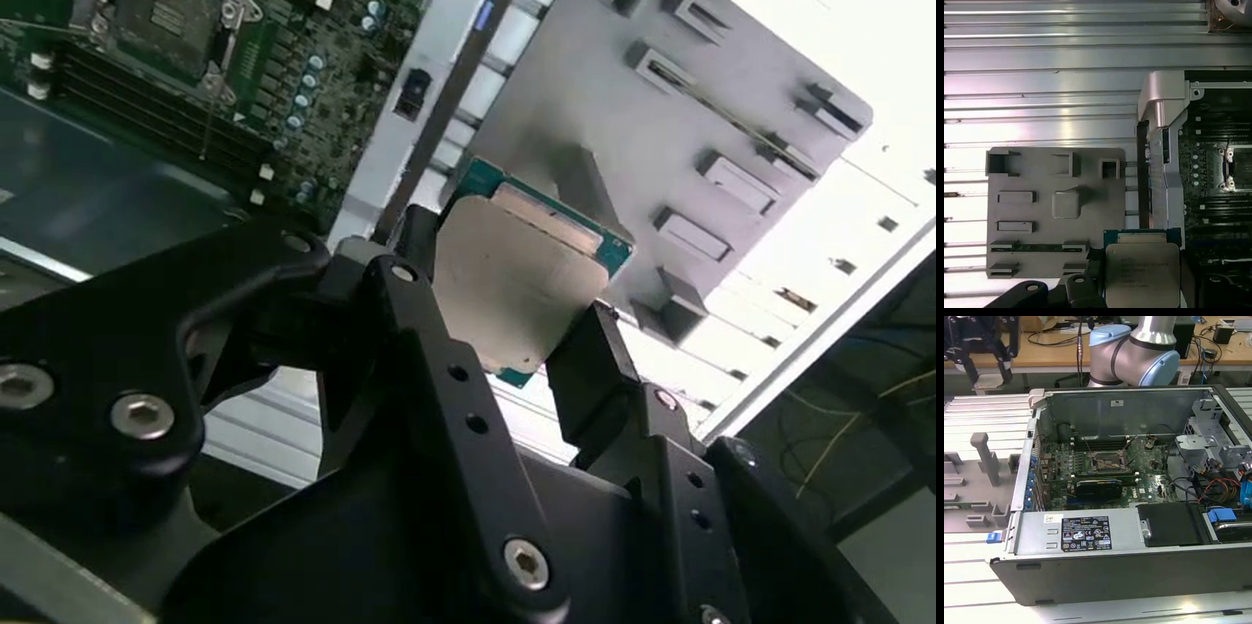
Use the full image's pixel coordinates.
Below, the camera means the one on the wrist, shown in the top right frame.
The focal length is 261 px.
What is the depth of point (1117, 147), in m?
0.427
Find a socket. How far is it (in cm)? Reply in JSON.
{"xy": [1249, 168], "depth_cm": 41.2}
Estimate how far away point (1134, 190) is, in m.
0.426
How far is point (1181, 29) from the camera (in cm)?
44.2
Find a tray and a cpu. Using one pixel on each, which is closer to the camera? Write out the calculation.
Tray: at (1042, 177), depth ≈ 41.4 cm
Cpu: at (1142, 276), depth ≈ 14.8 cm
Comparison: 14.8 < 41.4
Answer: cpu
